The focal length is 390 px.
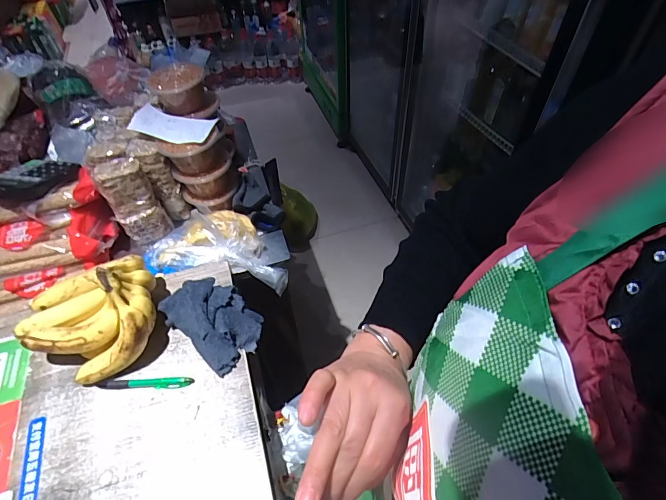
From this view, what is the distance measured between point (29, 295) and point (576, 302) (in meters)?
0.823

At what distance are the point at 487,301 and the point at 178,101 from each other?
0.776 meters

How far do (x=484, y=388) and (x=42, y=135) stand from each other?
0.998m

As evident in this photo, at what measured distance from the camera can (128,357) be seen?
0.545 m

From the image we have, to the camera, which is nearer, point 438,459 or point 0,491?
point 438,459

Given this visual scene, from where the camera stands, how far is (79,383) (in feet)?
1.811

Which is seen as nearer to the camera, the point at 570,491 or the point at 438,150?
the point at 570,491

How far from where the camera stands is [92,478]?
0.487m

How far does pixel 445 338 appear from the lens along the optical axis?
26.1 centimetres

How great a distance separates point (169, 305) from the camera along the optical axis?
62.0 cm

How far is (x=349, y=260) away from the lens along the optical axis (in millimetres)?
1873

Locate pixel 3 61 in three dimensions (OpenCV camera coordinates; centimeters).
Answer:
(-92.9, -53.3, 110.5)

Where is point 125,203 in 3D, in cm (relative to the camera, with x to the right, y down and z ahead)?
(-38.0, -8.5, 71.8)

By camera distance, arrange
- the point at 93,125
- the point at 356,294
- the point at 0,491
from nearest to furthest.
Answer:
the point at 0,491 → the point at 93,125 → the point at 356,294

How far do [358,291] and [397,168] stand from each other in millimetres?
583

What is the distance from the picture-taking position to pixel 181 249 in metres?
0.740

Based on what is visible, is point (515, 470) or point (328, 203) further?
point (328, 203)

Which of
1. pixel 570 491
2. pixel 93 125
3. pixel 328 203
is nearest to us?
pixel 570 491

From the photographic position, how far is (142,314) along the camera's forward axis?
0.549 m

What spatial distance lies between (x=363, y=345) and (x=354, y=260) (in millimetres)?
1518

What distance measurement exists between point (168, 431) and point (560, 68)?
91.4cm

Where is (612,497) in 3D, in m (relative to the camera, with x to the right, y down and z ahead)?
(0.108, 0.095, 0.151)

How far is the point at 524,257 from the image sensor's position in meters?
0.221
